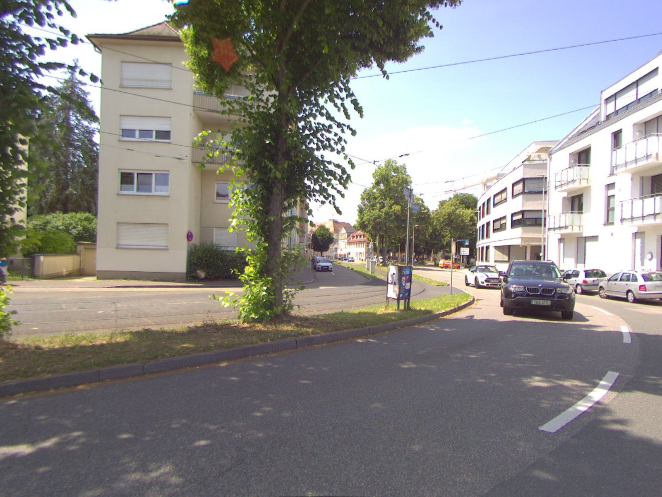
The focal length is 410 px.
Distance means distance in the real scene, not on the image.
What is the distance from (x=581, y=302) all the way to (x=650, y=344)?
894cm

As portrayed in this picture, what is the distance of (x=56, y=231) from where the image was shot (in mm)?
28628

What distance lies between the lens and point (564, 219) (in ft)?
96.7

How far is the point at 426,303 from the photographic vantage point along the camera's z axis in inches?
480

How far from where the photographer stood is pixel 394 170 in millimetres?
70348

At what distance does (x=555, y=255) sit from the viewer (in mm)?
32776

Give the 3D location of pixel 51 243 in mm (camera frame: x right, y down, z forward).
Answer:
(-19459, -323, 27950)

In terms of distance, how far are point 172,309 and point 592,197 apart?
27.8 m

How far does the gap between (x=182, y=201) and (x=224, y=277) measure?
4.95 m

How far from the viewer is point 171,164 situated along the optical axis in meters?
23.6

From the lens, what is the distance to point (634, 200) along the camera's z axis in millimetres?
22240

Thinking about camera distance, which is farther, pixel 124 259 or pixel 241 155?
pixel 124 259

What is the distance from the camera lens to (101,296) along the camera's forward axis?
14358mm

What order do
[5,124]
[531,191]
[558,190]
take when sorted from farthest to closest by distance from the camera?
[531,191] > [558,190] > [5,124]

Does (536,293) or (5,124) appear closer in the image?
(5,124)

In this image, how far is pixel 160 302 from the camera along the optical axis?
12922mm

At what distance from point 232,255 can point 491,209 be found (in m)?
36.8

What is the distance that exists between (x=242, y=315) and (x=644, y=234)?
23937mm

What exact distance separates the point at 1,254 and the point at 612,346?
9809mm

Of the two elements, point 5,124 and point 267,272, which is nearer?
point 5,124

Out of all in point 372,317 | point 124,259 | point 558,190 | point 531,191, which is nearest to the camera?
point 372,317

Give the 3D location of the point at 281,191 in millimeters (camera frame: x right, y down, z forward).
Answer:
(-1073, -1189, 8822)

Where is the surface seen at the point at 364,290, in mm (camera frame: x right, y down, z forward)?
(1622, 1962, 20051)
